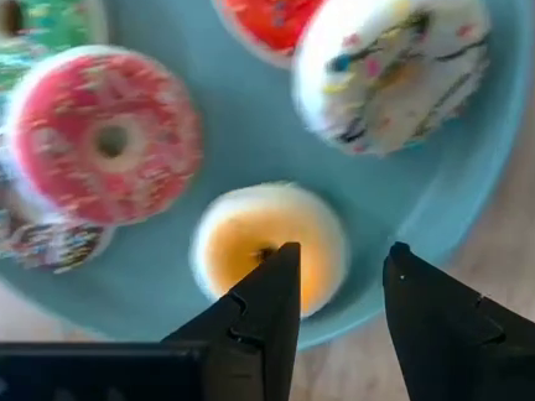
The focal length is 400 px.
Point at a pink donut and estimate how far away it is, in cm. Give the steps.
Location: (100, 125)
Edge pixels: (56, 206), (149, 59)
Size in pixels = √((149 − 56)² + (206 − 59)²) = 174 px
Actual size ≈ 4.6 cm
Depth = focal length × actual size ÷ size in pixels = 400 × 4.6 ÷ 174 = 10.6 cm
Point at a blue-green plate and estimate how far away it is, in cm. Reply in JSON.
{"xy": [409, 197], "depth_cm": 13.1}
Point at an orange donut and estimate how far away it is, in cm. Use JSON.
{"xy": [265, 8], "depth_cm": 10.3}
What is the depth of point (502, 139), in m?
0.12
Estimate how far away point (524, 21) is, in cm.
10.9
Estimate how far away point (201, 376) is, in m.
0.03
